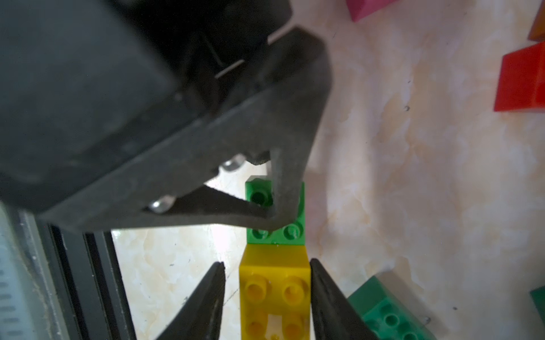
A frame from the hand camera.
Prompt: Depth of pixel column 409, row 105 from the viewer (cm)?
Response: 12.3 cm

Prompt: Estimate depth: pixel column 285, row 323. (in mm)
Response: 80 mm

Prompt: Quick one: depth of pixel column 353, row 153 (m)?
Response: 0.130 m

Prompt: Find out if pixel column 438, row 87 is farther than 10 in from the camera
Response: no

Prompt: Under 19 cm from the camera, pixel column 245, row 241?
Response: yes

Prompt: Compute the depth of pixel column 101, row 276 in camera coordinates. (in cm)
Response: 15.8 cm

